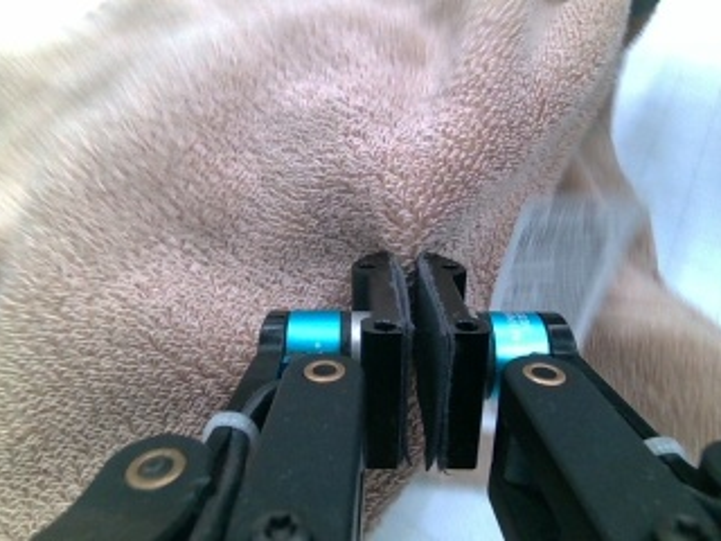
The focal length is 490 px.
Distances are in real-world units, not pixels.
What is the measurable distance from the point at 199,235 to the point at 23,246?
2.02 inches

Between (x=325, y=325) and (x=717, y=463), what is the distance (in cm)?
5.7

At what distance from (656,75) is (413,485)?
0.991 feet

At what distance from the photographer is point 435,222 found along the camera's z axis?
4.93 inches

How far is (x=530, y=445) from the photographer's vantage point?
63 mm

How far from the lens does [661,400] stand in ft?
0.549

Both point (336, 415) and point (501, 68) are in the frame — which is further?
point (501, 68)

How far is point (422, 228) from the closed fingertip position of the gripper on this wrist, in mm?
21

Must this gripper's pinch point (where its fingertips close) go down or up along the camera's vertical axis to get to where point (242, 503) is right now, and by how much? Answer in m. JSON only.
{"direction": "down", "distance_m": 0.018}

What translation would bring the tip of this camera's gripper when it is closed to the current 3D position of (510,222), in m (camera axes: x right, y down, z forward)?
(0.036, -0.021, 0.036)

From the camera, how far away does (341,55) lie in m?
0.164

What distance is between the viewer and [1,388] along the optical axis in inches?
4.16

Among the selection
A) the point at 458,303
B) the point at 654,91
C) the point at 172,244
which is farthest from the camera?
the point at 654,91

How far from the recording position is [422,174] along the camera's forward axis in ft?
0.409

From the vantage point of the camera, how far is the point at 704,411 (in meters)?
0.166

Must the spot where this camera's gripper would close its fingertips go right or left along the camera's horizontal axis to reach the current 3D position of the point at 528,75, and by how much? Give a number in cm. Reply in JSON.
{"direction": "right", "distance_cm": 3.9}

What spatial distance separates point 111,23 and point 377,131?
0.198m

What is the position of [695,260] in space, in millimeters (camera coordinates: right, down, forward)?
(153, -5, 224)

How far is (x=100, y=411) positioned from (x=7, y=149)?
0.155m

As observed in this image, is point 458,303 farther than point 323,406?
Yes

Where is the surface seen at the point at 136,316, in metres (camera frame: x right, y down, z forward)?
(-0.053, 0.011, 0.114)

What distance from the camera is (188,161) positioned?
0.145 meters

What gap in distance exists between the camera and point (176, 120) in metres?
0.155

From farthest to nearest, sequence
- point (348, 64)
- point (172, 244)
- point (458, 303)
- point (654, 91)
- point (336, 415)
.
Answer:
point (654, 91), point (348, 64), point (172, 244), point (458, 303), point (336, 415)

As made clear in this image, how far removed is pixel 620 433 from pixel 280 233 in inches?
3.66

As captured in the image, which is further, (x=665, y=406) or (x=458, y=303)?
(x=665, y=406)

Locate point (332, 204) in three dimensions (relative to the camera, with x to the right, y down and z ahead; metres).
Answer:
(-0.007, -0.017, 0.128)
